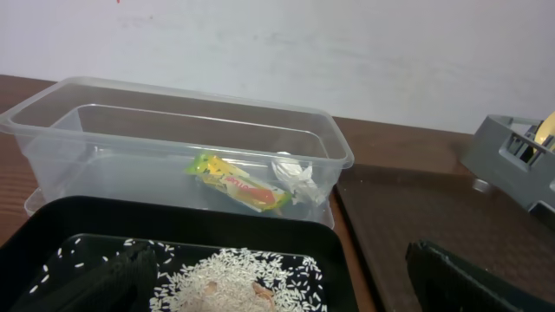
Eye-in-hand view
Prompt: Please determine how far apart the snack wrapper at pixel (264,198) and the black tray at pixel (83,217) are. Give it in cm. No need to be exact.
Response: Approx. 17 cm

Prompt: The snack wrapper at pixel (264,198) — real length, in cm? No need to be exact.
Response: Approx. 10 cm

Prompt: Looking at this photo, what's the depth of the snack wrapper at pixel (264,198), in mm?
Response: Approx. 292 mm

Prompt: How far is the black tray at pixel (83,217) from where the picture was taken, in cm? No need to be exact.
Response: Approx. 26 cm

